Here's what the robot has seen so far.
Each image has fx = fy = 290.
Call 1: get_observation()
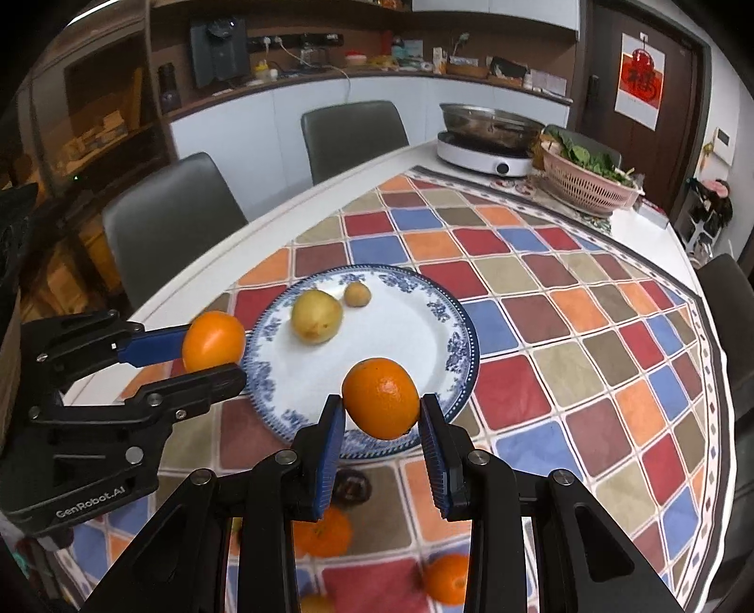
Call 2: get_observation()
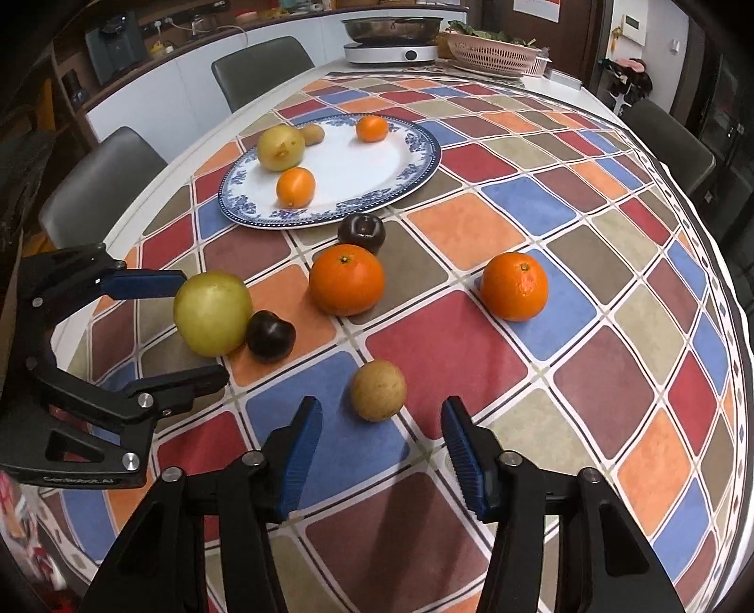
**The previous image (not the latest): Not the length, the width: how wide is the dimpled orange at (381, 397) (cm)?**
Approximately 3.0 cm.

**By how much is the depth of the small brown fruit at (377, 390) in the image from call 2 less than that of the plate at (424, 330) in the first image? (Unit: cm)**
15.7 cm.

